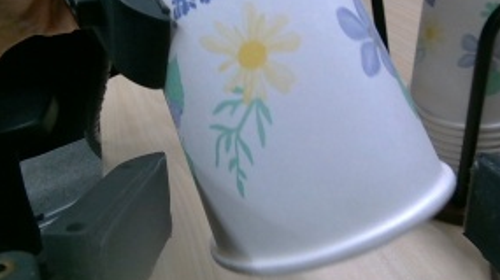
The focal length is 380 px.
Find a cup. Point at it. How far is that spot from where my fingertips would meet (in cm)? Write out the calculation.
Where the fingertips would meet: at (313, 170), depth ≈ 11.2 cm
Cup: at (299, 104), depth ≈ 8.8 cm
Ahead = object depth − fingertip depth = 8.8 − 11.2 = -2.4 cm
Right of the fingertips ≈ -0.5 cm
Down from the fingertips ≈ -1.7 cm
Total distance = √(ahead² + right² + down²) = √((-2.4)² + (-0.5)² + (-1.7)²) = 3.0 cm
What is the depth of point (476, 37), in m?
0.168
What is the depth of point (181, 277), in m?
0.227
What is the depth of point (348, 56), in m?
0.091
